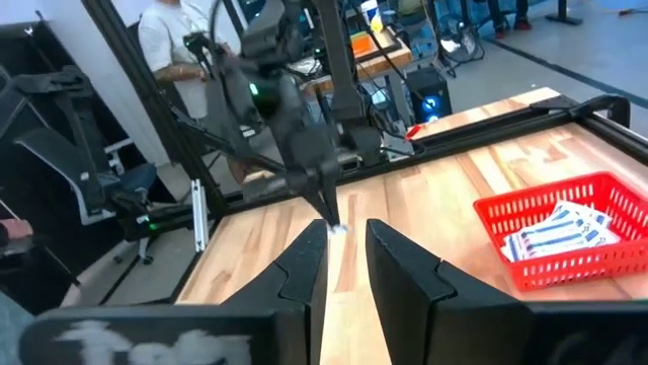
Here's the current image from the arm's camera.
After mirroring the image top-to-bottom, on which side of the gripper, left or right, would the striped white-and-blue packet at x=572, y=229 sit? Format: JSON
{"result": "right"}

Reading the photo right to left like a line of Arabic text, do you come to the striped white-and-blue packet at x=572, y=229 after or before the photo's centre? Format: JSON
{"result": "before"}

